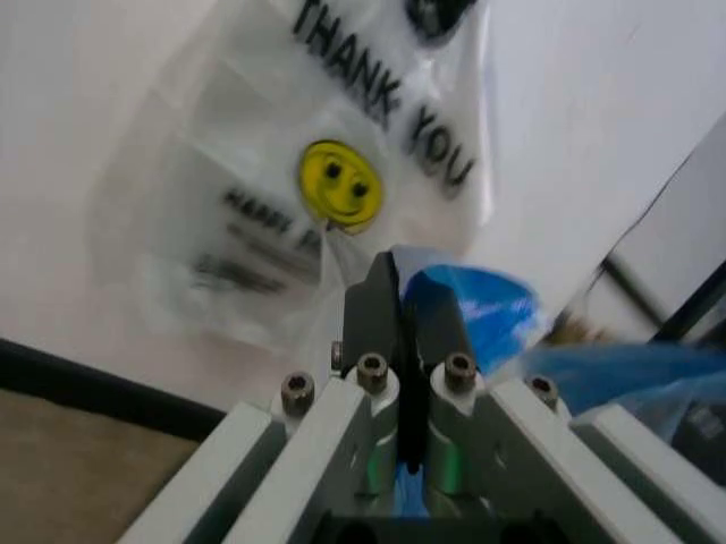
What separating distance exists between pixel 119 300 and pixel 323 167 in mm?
264

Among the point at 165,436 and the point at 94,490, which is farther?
the point at 165,436

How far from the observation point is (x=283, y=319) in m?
0.440

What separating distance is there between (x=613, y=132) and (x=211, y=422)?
660 millimetres

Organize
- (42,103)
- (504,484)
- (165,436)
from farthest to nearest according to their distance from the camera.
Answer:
1. (165,436)
2. (42,103)
3. (504,484)

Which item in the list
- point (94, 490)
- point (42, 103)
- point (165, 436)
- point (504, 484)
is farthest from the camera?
point (165, 436)

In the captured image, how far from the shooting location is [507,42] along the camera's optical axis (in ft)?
1.384

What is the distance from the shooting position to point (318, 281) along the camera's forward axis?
435mm

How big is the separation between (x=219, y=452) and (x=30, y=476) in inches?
18.92

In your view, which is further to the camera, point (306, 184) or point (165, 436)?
point (165, 436)

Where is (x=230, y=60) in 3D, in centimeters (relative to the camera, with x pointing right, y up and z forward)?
(-10.0, 12.2, 27.9)

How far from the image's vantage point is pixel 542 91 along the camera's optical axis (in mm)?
463

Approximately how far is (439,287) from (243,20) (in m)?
0.232

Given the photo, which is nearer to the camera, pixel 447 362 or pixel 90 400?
pixel 447 362

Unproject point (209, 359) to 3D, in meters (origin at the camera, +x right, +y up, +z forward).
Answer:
(-0.201, -0.086, 0.484)

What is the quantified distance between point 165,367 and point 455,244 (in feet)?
1.251

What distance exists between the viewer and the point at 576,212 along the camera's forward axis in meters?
0.575

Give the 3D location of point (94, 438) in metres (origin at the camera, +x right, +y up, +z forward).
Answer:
(-0.329, -0.153, 0.448)

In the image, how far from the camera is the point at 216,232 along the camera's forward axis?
34.7 centimetres

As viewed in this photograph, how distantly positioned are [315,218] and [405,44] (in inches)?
6.19

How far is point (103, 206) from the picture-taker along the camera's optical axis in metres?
0.285

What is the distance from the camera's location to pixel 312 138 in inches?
13.95

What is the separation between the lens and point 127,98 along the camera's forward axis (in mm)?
337
